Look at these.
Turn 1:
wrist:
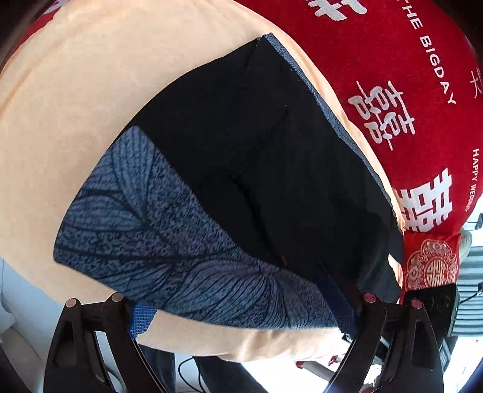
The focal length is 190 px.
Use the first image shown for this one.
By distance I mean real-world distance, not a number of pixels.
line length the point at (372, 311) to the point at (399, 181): 56 cm
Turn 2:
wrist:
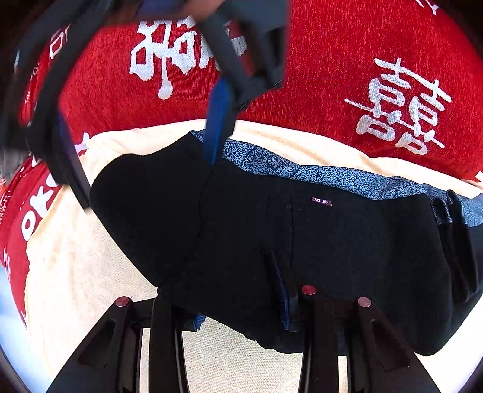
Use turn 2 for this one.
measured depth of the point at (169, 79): 21 cm
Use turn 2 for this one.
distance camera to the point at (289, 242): 15 cm
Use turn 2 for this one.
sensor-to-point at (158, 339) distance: 5 cm
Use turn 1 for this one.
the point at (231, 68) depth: 17 cm
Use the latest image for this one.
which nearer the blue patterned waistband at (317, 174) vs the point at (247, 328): the point at (247, 328)
